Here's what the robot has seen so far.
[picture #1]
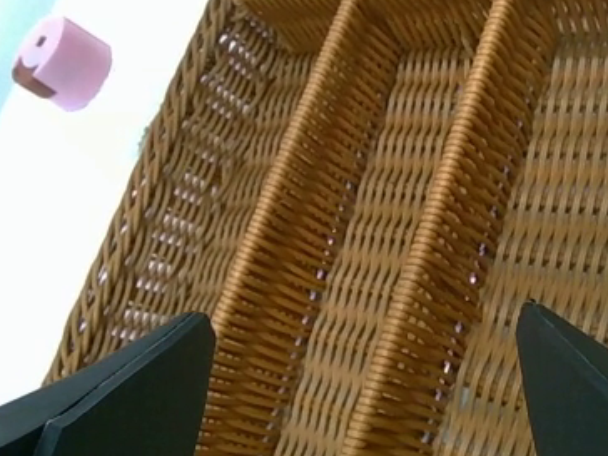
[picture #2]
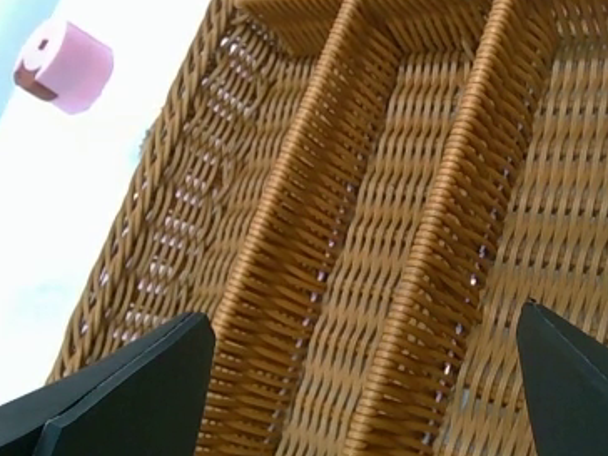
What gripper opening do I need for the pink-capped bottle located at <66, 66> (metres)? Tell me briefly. The pink-capped bottle located at <66, 66> is approximately 0.051 metres in width.
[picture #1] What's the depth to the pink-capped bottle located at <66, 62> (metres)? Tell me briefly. The range from the camera to the pink-capped bottle located at <66, 62> is 0.361 metres.
